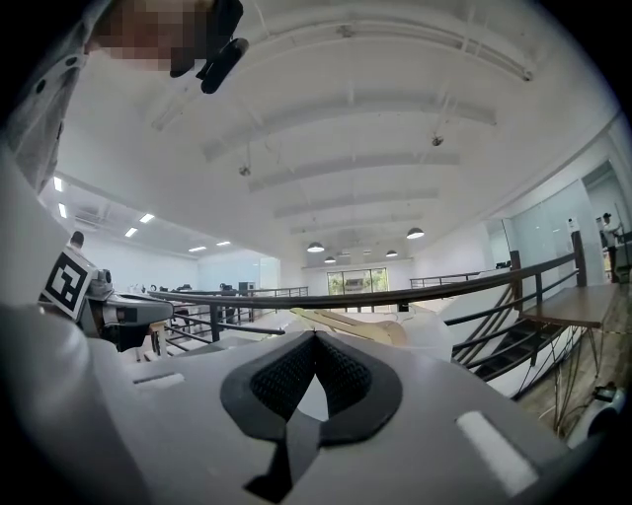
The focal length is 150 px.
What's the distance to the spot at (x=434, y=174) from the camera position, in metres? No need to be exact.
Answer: around 3.16 m
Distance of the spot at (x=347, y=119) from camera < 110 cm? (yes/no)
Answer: no
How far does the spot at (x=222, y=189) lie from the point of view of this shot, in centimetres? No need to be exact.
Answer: around 292 cm
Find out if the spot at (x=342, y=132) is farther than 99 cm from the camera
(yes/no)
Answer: yes
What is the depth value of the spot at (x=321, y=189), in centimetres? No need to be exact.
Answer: around 414 cm
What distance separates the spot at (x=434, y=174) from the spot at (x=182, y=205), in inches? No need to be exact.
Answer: around 230 in
